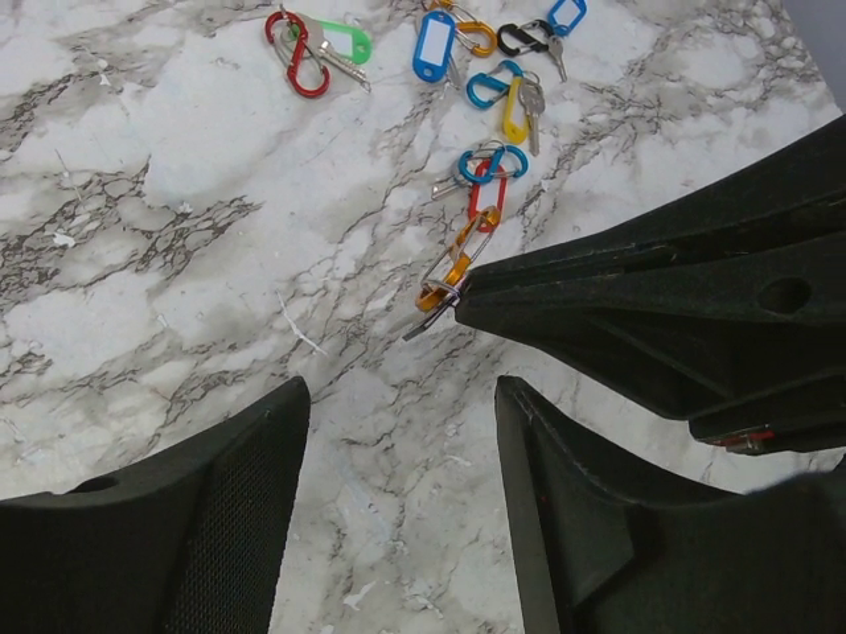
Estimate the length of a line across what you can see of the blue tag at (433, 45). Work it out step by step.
Actual span ≈ 2.2 cm
Edge pixels: (418, 42), (451, 50)
Apparent span = √((451 - 418)² + (50 - 42)²) = 34 px
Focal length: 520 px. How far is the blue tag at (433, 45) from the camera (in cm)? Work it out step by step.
Distance from the camera = focal length · actual span / apparent span = 520 · 2.2 / 34 = 33.6 cm
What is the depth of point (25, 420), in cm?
22.2
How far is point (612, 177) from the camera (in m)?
0.377
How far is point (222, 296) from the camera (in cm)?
26.2
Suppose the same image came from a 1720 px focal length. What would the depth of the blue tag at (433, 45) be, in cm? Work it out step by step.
Distance from the camera = focal length · actual span / apparent span = 1720 · 2.2 / 34 = 111.3 cm
